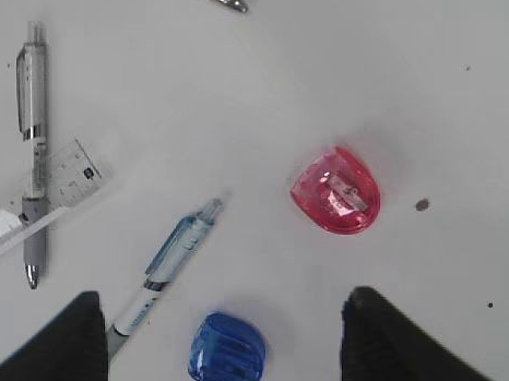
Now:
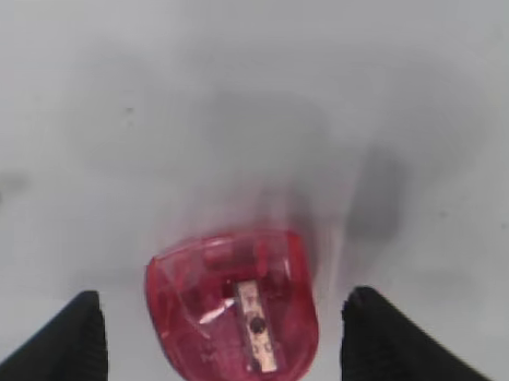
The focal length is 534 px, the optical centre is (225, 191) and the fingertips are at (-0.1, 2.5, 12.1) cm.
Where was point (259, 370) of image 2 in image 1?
[354, 210]
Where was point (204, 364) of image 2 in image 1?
[330, 216]
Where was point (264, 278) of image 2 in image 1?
[351, 164]
